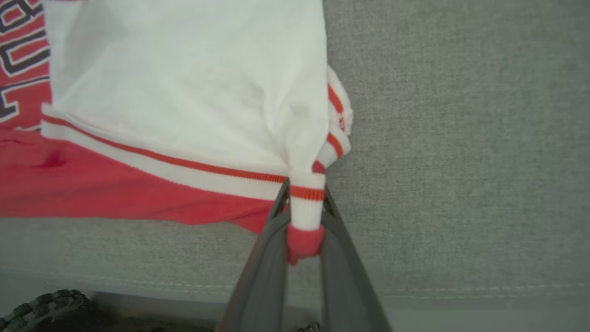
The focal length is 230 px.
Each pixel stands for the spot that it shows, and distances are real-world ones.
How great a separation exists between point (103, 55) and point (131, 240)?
0.345 feet

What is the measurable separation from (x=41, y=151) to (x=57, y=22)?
0.246ft

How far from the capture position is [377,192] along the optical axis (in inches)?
4.02

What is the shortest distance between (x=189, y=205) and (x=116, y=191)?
4.3 centimetres

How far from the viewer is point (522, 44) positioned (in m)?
0.101

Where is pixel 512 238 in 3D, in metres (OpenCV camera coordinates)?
(0.097, 0.033, 0.096)

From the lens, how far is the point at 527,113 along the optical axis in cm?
9.9

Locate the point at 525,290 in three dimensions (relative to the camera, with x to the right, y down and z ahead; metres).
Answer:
(0.106, 0.058, 0.098)

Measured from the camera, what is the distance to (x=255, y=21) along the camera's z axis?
110mm

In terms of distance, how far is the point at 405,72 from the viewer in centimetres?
10.5

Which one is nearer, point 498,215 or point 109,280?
point 498,215

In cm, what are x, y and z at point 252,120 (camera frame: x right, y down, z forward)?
(-2.0, -2.2, 11.1)

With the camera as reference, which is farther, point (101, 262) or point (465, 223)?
point (101, 262)

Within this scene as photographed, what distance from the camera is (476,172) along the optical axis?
0.326ft

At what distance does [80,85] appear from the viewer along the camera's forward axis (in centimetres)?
12.2

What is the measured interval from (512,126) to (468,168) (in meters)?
0.029

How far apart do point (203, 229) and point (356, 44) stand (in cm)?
12.3

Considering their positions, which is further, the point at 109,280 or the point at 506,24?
the point at 109,280

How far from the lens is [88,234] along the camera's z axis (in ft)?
0.440

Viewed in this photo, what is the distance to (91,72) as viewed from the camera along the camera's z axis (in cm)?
12.2

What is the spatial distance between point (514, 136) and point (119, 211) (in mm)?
202
